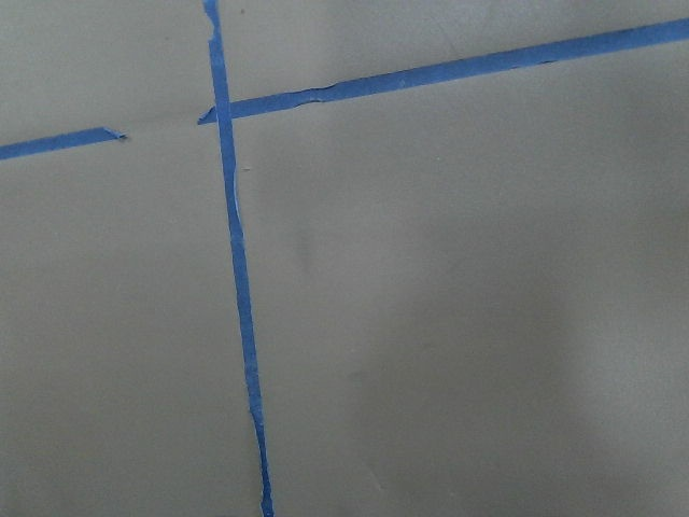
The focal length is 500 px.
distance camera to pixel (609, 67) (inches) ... 10.1
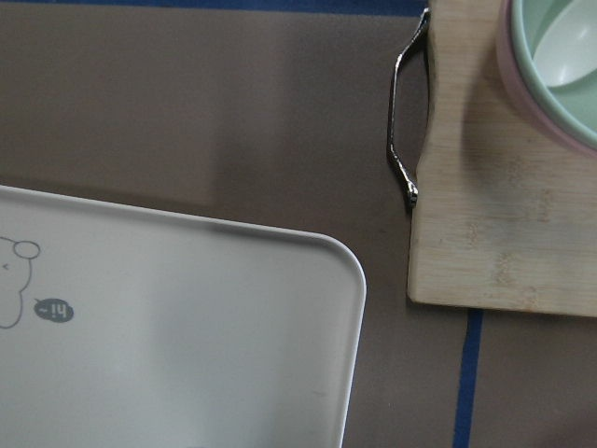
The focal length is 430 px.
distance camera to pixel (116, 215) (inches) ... 11.2
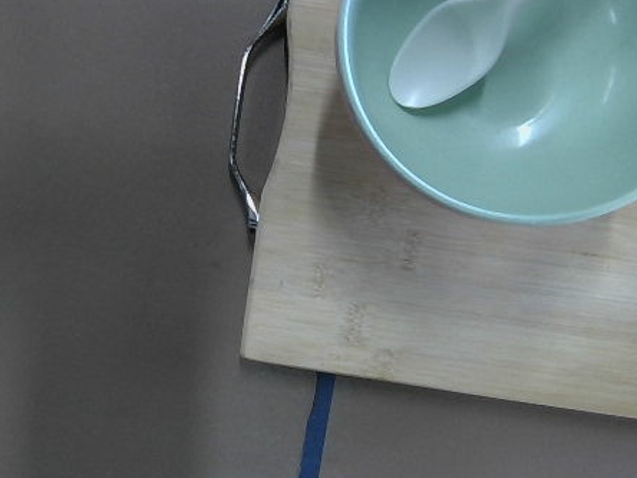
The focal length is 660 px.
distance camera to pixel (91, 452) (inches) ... 12.9
